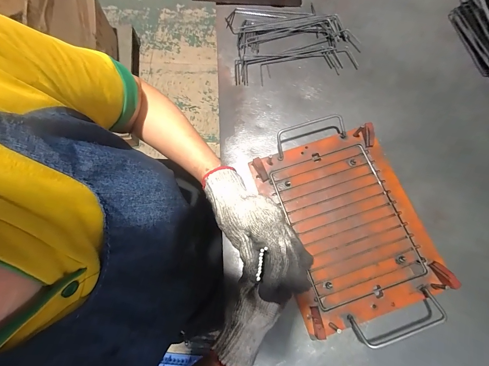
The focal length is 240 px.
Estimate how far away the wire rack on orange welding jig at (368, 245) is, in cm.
40.8
